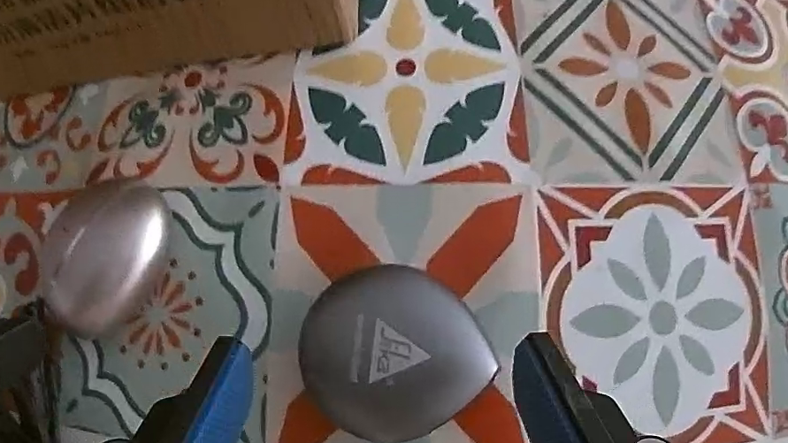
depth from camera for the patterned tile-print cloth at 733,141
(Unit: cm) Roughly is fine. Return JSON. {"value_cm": 19}
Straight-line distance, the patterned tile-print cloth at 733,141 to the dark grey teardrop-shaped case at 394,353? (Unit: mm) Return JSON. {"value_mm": 158}
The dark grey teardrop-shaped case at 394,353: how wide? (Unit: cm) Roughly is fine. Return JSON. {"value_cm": 5}
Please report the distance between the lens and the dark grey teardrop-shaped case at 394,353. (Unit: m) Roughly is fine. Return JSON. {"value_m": 0.15}
